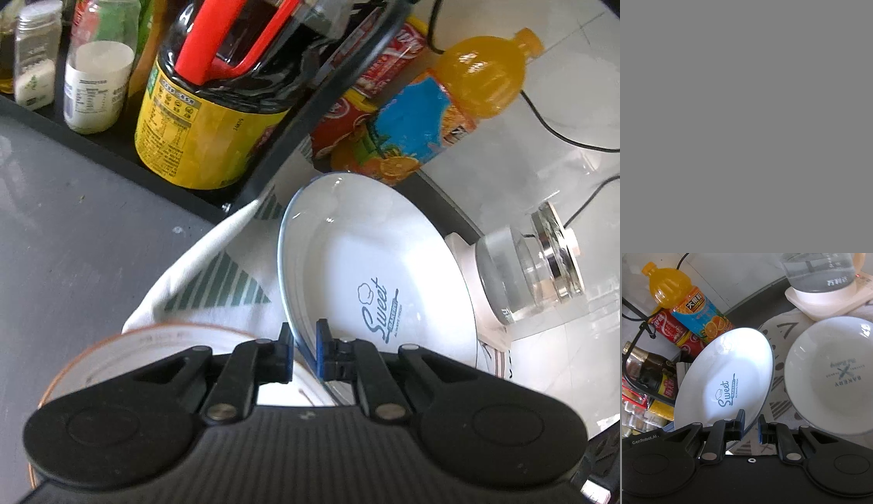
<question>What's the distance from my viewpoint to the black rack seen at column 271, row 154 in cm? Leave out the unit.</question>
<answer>15.0</answer>
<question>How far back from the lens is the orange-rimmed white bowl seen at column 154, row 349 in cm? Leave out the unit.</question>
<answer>13.2</answer>
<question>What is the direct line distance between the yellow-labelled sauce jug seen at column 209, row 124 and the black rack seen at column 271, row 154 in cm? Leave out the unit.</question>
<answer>3.9</answer>
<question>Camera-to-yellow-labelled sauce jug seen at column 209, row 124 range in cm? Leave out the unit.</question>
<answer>13.9</answer>
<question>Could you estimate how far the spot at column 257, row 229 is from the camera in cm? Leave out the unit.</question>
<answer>23.1</answer>
